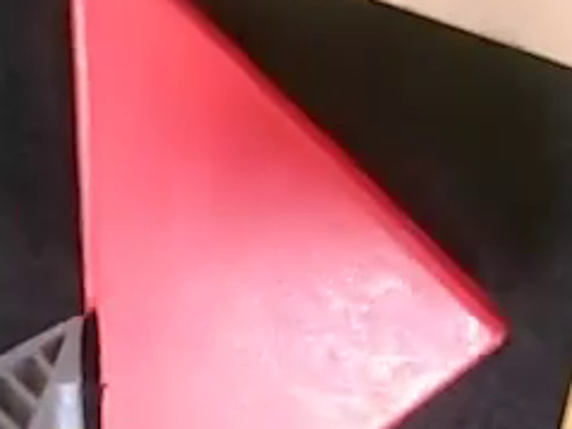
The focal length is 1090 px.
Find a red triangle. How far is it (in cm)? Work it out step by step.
Location: (233, 286)
Edge pixels: (81, 272), (447, 255)
Size in the image = sqrt((447 - 81)^2 + (272 - 255)^2) = 366 px
Real size: about 4.1 cm
Depth = focal length * real size / size in the image = 1090 * 4.1 / 366 = 12.2 cm
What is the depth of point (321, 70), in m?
0.120
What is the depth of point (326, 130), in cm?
12.3
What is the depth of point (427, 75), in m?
0.120
